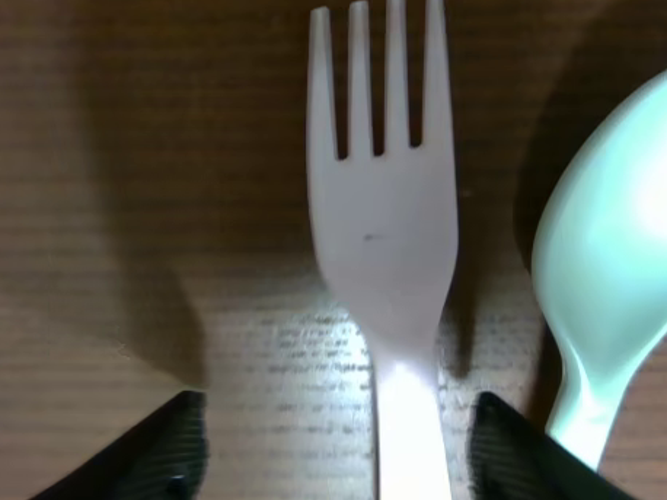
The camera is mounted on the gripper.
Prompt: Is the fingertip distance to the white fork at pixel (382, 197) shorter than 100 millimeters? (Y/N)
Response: Y.

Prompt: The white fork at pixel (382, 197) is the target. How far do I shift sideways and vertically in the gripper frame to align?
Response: Right by 10 millimeters / up by 44 millimeters.

